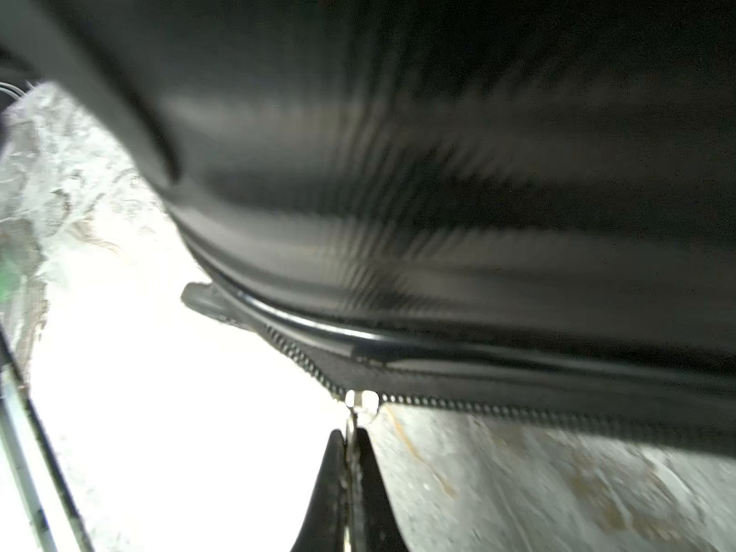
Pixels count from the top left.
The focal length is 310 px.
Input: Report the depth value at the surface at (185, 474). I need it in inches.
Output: 6.8 in from the camera.
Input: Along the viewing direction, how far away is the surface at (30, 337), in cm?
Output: It's 22.1 cm away.
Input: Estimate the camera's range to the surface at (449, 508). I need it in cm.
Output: 15.1 cm.
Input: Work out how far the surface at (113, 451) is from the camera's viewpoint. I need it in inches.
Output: The surface at (113, 451) sits about 7.2 in away.
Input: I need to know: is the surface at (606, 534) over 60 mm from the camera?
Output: yes
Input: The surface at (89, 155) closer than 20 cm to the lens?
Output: no
